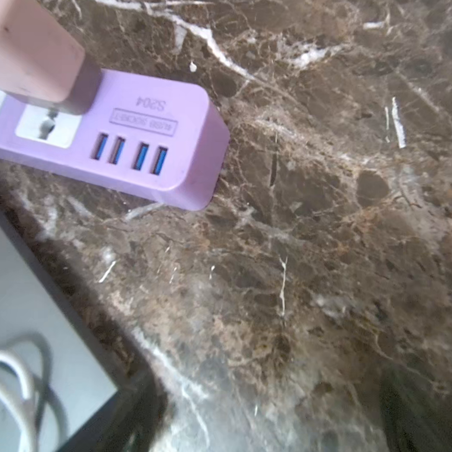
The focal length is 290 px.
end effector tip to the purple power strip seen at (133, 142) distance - 10.9cm
